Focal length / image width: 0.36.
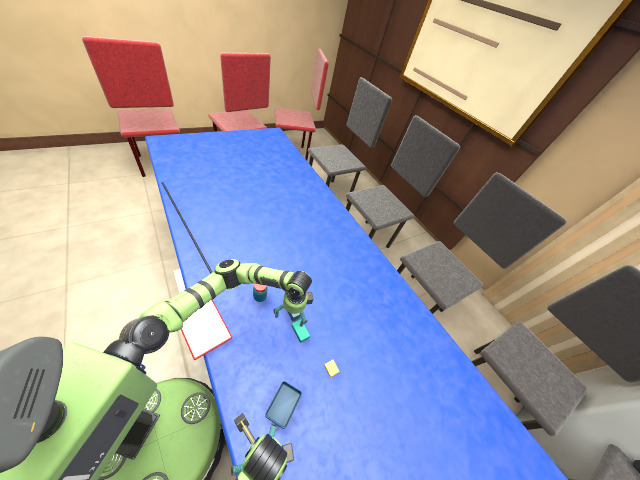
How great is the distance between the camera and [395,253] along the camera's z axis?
8.626 feet

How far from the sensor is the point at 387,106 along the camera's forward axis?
2.205m

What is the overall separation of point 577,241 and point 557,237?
15.6cm

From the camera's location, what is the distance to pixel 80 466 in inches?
20.42

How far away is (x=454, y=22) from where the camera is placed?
2008 mm

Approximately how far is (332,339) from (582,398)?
65.25 inches

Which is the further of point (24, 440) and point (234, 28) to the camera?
point (234, 28)

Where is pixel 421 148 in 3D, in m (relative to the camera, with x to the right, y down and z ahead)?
(0.815, -0.734, 2.017)

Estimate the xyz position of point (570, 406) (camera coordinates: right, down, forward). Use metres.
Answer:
(1.415, 0.940, 1.420)

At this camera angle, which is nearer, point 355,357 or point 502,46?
point 355,357

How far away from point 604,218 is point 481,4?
171.7cm

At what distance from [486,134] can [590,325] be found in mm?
1523

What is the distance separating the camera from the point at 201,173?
5.672 ft

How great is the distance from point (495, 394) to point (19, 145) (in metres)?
4.372

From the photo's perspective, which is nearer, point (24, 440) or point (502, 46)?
point (24, 440)

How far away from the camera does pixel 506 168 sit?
2.031 metres

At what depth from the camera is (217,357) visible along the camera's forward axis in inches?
40.13

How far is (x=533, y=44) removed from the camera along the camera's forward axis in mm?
1652

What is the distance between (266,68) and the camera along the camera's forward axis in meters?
2.361

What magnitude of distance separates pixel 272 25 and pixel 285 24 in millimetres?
160

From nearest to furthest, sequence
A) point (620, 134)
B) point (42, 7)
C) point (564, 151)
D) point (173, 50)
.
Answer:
1. point (620, 134)
2. point (564, 151)
3. point (42, 7)
4. point (173, 50)

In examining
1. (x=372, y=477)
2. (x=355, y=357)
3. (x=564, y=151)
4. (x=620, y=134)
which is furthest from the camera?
(x=564, y=151)

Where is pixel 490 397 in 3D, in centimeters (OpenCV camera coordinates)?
(76.5, 70.7, 112.8)
